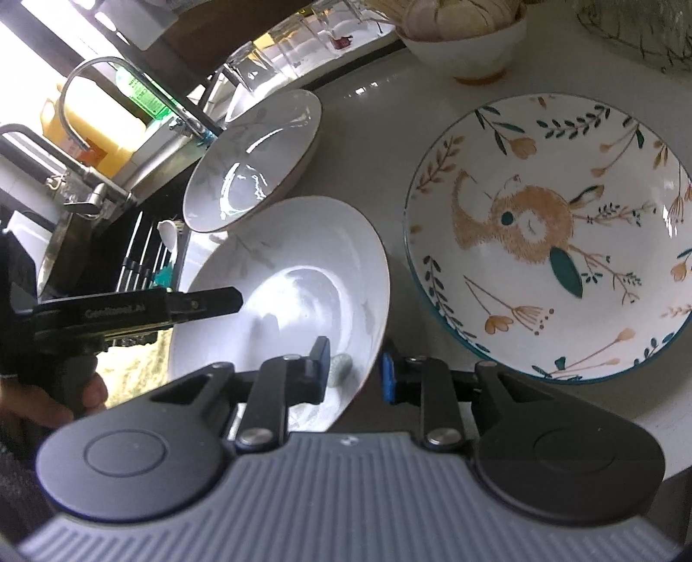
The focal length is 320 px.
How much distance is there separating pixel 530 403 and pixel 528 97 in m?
0.200

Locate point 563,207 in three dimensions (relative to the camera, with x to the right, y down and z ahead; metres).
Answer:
(0.127, -0.034, 0.158)

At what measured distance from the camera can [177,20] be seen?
0.276m

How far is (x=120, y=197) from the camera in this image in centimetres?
56.7

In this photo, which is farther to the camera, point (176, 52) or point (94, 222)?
point (94, 222)

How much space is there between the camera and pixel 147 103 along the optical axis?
1.693ft

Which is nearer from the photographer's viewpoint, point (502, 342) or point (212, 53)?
point (502, 342)

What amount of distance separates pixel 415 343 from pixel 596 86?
264 millimetres

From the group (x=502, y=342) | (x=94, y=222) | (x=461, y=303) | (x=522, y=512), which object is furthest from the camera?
(x=94, y=222)

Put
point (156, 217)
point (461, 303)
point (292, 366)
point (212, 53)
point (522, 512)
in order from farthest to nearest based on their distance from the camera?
1. point (156, 217)
2. point (212, 53)
3. point (461, 303)
4. point (292, 366)
5. point (522, 512)

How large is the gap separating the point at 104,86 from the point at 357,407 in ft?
2.794

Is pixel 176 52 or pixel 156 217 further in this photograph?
pixel 156 217

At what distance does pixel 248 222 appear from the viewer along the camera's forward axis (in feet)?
0.697

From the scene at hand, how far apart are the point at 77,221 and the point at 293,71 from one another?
678 mm

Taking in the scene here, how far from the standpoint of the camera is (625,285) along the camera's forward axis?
0.123m

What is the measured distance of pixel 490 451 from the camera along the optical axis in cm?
4.8

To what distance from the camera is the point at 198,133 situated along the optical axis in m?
0.469

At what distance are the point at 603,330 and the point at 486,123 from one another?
0.492ft

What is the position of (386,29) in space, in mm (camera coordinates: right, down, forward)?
(46, -297, 321)

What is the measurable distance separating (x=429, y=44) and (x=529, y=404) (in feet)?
0.785

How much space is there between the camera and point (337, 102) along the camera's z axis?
0.323 metres

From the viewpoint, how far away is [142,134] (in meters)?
0.621

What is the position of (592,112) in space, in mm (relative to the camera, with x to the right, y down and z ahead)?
(161, -102, 149)
